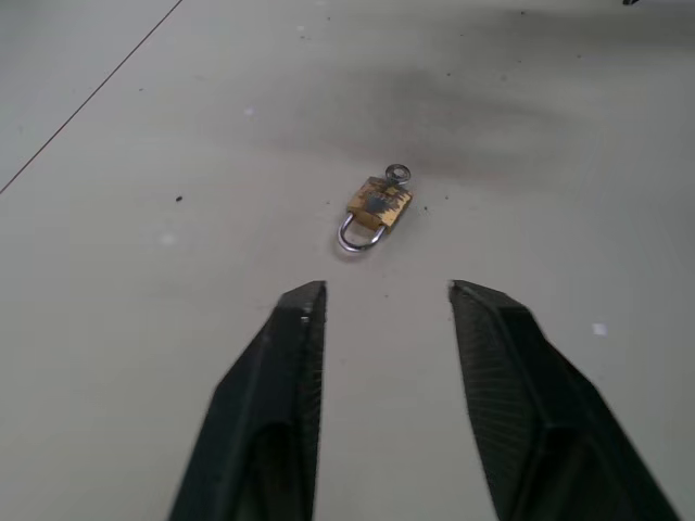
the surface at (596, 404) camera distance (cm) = 6.3
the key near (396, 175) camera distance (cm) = 21.2
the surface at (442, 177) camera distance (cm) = 21.2
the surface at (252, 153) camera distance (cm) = 22.4
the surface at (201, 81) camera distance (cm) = 26.1
